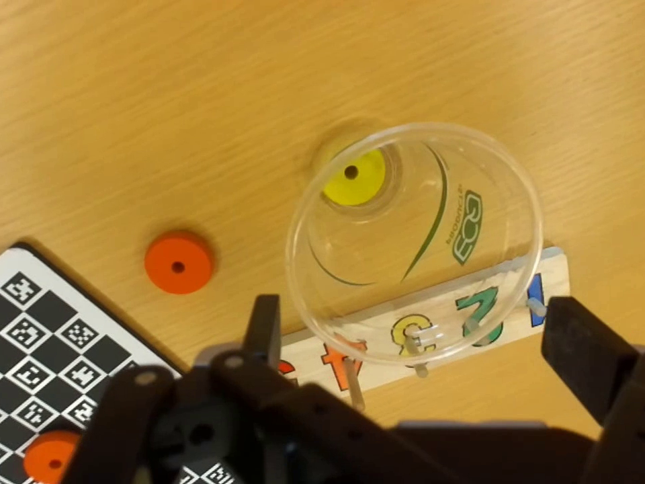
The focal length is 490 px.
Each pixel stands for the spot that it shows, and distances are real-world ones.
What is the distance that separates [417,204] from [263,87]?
0.352 feet

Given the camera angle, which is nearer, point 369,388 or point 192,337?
point 192,337

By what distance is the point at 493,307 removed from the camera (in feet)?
0.993

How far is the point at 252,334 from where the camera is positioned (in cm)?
12.9

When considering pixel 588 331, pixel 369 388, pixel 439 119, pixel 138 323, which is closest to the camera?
pixel 588 331

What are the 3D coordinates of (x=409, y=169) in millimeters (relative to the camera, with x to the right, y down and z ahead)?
(48, -40, 273)

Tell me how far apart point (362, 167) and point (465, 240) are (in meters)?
0.083

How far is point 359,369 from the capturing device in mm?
319

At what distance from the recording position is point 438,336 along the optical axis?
31.6cm

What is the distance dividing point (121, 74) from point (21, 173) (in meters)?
0.074

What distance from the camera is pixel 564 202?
0.298 m

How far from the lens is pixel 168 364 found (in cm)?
30.7

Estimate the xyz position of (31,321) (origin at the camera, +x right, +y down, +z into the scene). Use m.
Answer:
(-0.165, 0.045, 0.279)

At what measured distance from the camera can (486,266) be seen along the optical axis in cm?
30.7

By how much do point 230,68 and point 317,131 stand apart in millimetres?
53

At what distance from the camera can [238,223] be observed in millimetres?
278

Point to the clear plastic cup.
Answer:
(467, 229)

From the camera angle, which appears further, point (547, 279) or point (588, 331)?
point (547, 279)
